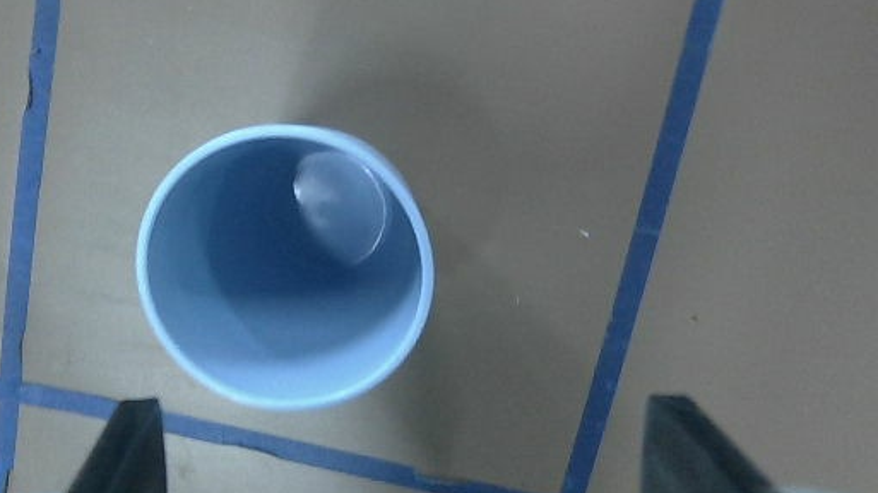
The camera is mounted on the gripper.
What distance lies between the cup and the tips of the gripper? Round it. 6 inches.
